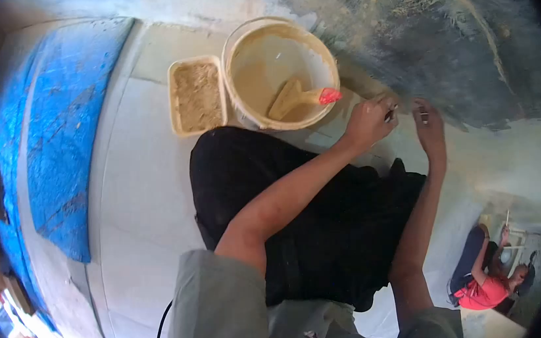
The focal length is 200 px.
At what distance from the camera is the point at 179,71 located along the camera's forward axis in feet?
1.25

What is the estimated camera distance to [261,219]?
27.9 cm

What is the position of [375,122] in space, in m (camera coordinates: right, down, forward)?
(0.187, -0.081, 0.319)

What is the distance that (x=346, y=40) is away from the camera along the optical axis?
30.6 centimetres

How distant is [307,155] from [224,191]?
0.510ft

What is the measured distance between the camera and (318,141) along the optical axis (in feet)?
1.58

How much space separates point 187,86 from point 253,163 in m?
0.25

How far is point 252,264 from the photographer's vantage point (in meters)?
0.22

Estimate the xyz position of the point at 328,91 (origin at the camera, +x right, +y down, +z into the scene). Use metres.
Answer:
(0.093, -0.122, 0.296)

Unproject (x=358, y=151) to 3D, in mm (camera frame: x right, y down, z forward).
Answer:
(155, -30, 332)

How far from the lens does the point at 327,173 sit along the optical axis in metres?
0.34

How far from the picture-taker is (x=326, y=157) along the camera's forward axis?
34.6 centimetres

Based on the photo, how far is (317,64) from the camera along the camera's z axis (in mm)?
345

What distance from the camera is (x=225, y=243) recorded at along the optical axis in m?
0.26

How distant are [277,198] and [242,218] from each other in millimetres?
60
